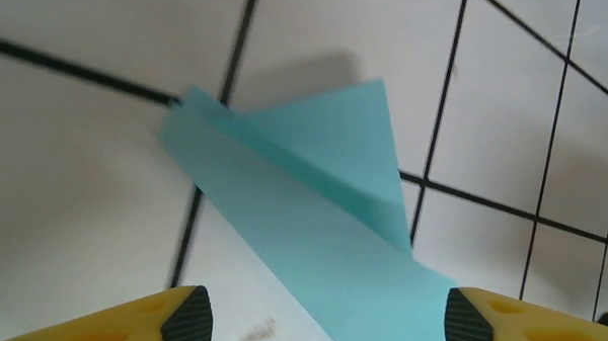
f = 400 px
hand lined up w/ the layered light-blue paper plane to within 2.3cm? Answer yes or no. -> yes
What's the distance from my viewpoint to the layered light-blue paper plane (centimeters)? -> approx. 14.8cm
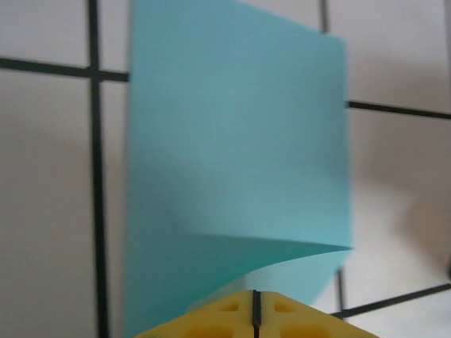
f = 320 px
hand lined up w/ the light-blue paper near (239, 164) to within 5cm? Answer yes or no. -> yes
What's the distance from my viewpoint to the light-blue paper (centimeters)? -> approx. 12.6cm
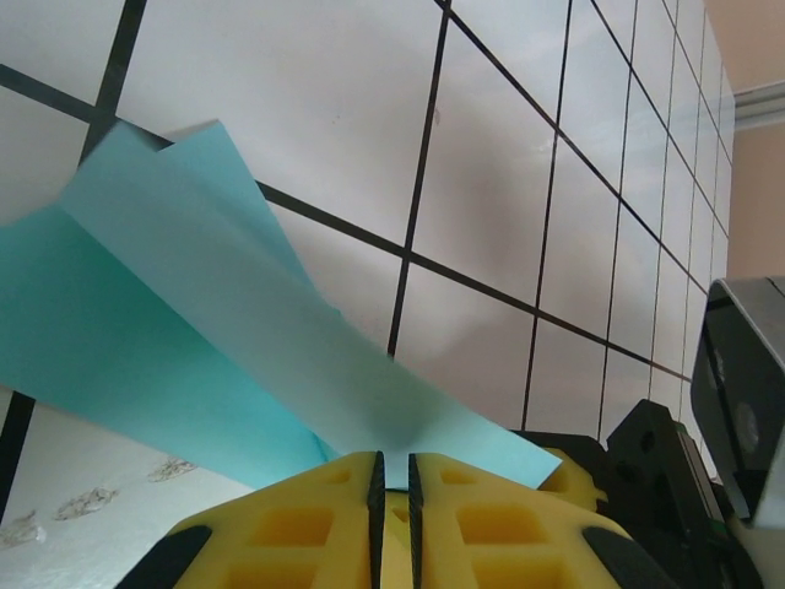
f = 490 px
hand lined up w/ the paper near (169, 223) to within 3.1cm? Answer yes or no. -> no
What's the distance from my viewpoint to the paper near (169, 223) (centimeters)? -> approx. 10.7cm
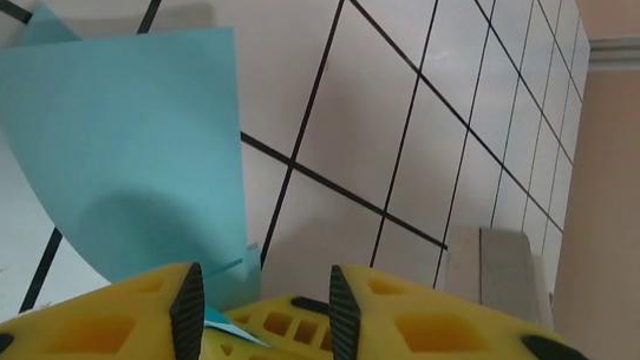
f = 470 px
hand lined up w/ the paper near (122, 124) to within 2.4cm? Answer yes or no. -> no
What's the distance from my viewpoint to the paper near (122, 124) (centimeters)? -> approx. 16.5cm
